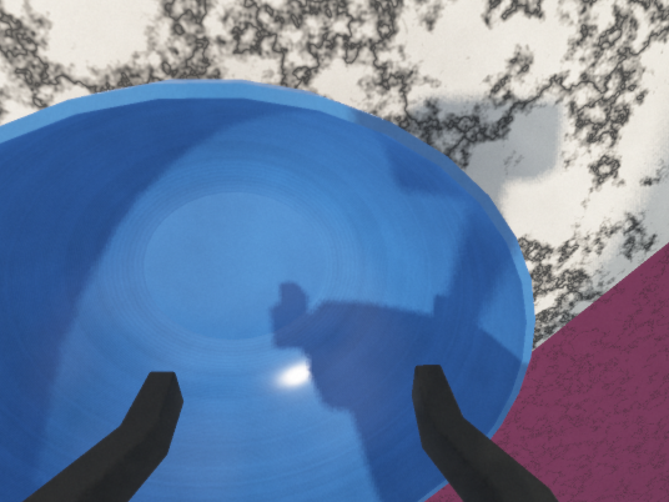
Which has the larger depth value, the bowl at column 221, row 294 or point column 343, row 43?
bowl at column 221, row 294

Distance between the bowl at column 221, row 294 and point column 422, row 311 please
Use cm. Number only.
9.2

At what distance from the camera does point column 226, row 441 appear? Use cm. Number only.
22.3

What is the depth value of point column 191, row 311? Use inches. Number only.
8.4

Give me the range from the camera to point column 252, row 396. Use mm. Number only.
231

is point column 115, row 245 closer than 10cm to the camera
Nope.

